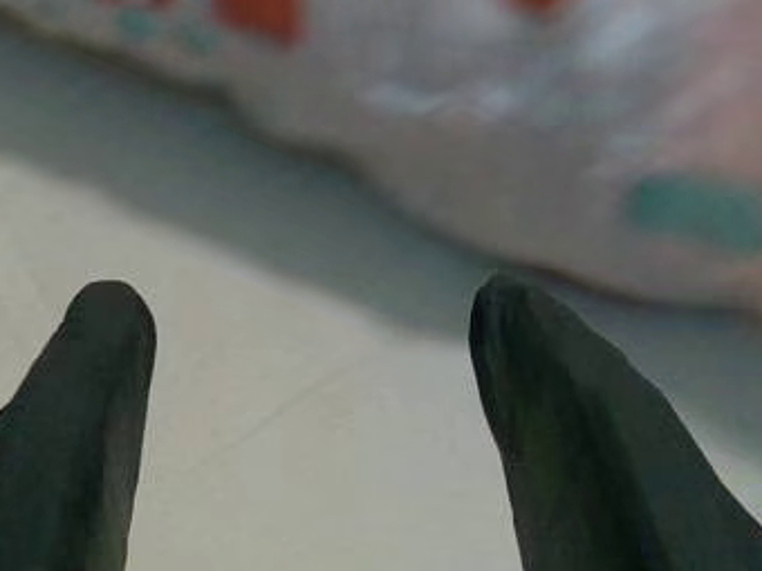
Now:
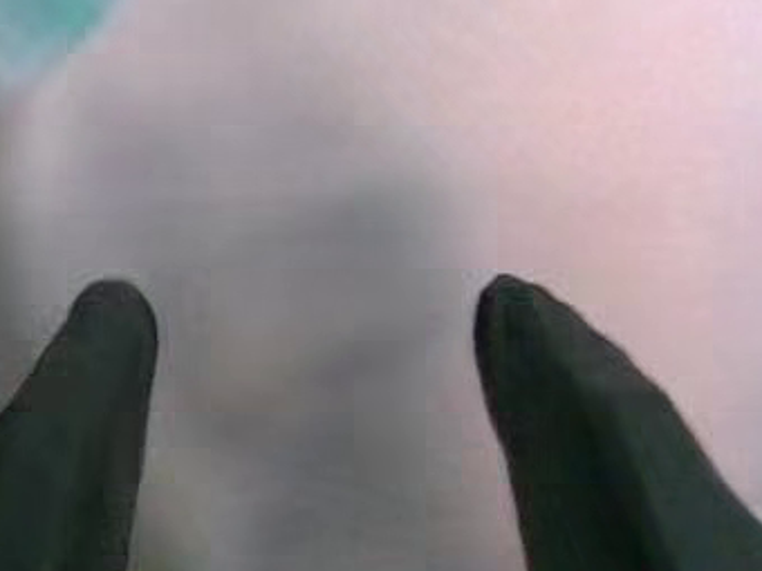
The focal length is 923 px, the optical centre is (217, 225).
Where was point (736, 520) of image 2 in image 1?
on the gripper
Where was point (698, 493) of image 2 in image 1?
on the gripper
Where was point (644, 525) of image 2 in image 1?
on the gripper
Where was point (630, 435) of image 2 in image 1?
on the gripper
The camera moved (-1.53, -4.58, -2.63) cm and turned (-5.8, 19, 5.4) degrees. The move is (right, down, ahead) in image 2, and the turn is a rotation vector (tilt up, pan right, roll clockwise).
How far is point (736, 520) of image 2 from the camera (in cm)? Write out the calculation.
Match in image 1: it moves with the camera, so can't triangulate
Estimated depth ≈ 7.0 cm
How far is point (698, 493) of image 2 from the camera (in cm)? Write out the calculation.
Match in image 1: it moves with the camera, so can't triangulate
Estimated depth ≈ 7.1 cm
